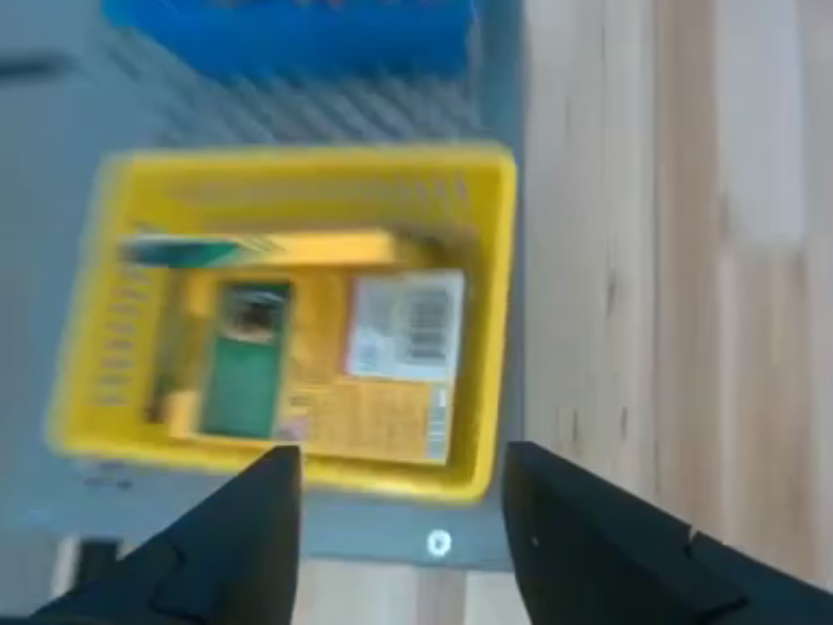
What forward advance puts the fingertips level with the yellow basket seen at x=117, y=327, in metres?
0.156 metres
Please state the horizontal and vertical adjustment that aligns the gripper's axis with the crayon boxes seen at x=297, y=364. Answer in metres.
left: 0.029 metres, then down: 0.038 metres
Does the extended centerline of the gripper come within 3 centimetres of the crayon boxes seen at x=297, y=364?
no
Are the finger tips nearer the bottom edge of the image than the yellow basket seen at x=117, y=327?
yes
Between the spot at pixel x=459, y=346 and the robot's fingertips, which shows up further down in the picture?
the robot's fingertips
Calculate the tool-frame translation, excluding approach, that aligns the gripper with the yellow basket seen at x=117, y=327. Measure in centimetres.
left: 9.7 centimetres, then down: 2.6 centimetres
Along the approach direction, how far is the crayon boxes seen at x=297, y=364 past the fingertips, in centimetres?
14.7 centimetres
